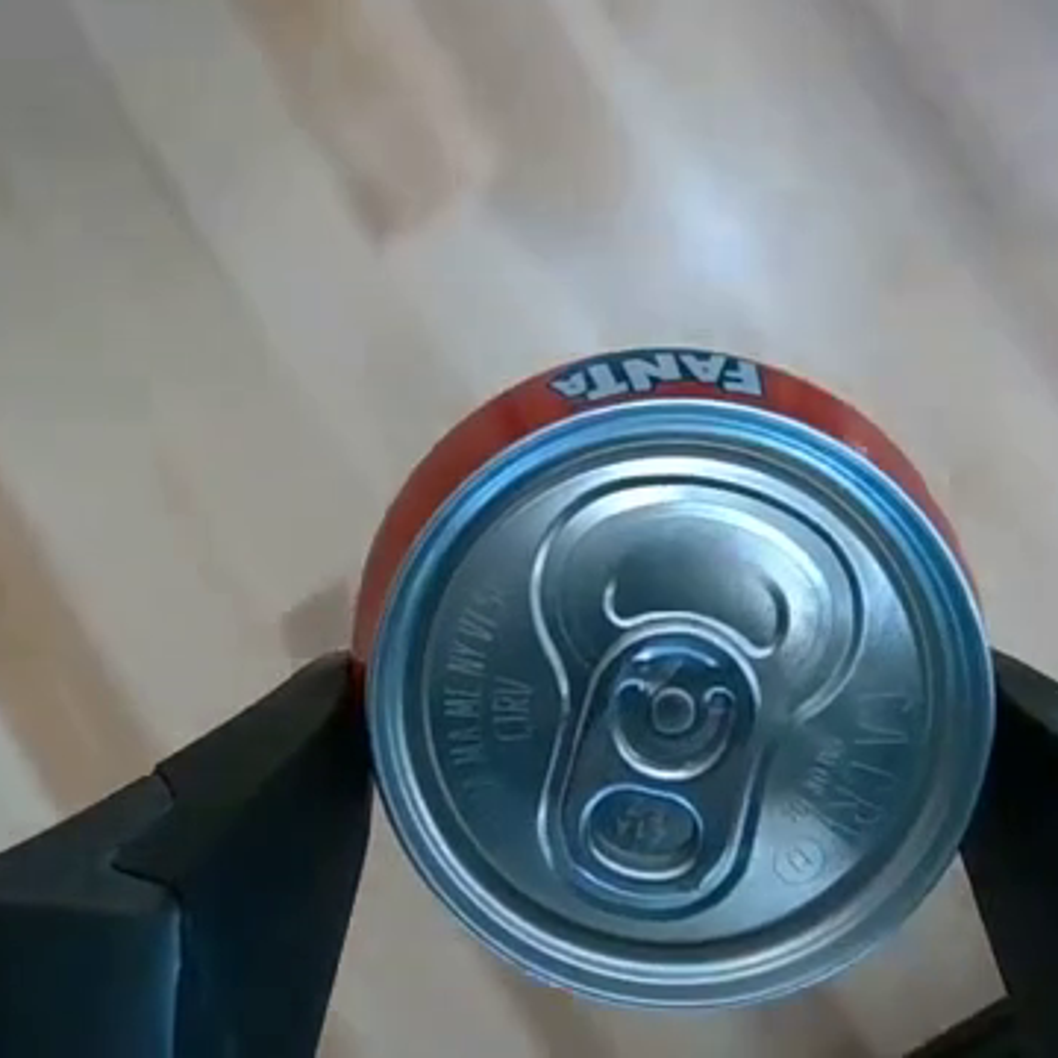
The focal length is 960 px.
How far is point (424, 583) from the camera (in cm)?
8.3
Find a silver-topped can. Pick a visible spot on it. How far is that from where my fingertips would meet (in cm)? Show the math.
Where the fingertips would meet: at (635, 699), depth ≈ 10.9 cm
Silver-topped can: at (680, 700), depth ≈ 8.3 cm
Forward = object depth - fingertip depth = 8.3 - 10.9 = -2.6 cm
Right of the fingertips ≈ 0.1 cm
Down from the fingertips ≈ -0.4 cm
Straight-line distance = √(forward² + right² + down²) = √((-2.6)² + 0.1² + (-0.4)²) = 2.6 cm
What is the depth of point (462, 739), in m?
0.09
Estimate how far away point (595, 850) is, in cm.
8.5
